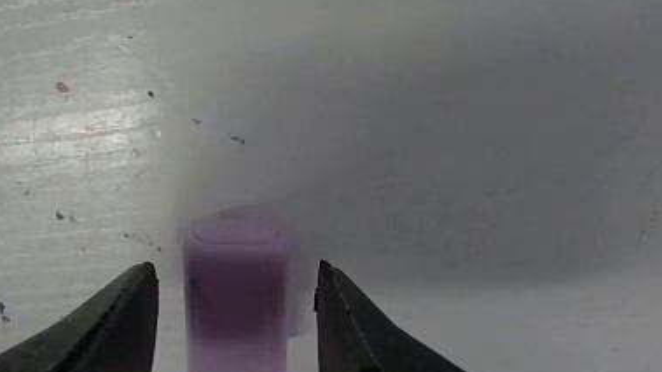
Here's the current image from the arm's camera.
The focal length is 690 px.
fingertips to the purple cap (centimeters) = 0.8
